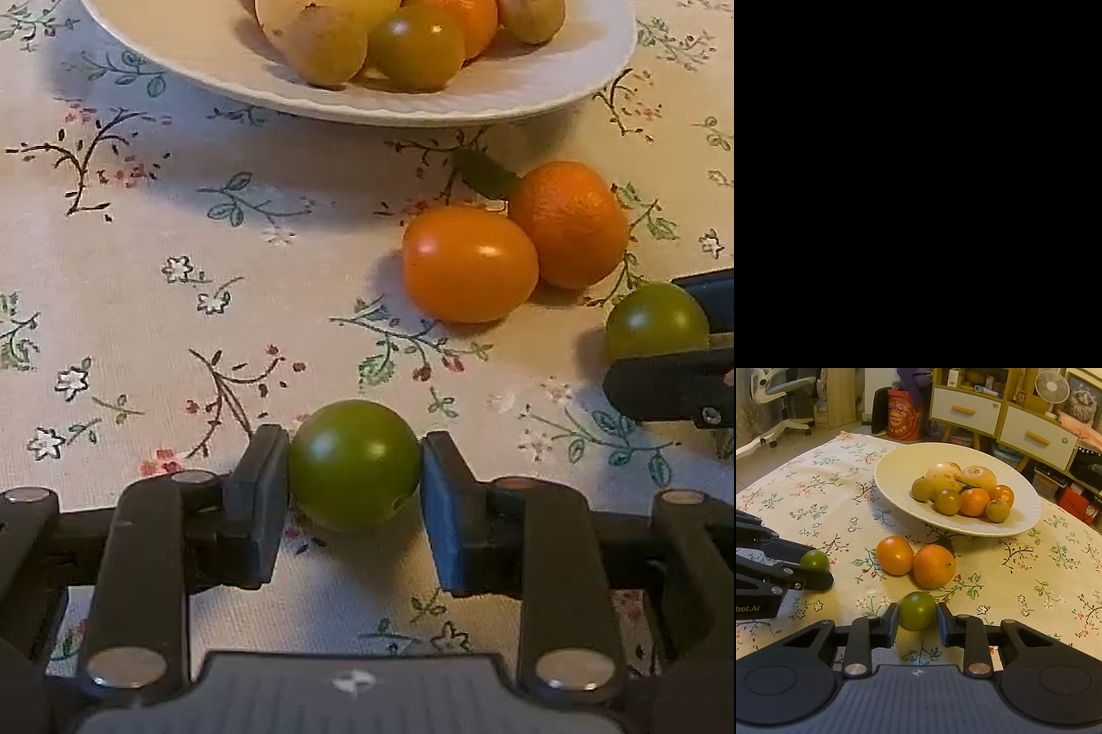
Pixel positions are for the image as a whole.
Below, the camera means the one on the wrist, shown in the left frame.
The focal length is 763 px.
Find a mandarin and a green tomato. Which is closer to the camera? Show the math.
Mandarin: at (571, 225), depth ≈ 20.3 cm
Green tomato: at (356, 465), depth ≈ 14.1 cm
Depths: 14.1 < 20.3
Answer: green tomato
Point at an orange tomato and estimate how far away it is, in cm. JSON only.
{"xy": [469, 263], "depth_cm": 19.5}
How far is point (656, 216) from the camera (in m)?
0.238
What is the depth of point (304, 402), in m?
0.186
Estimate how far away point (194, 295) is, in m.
0.203
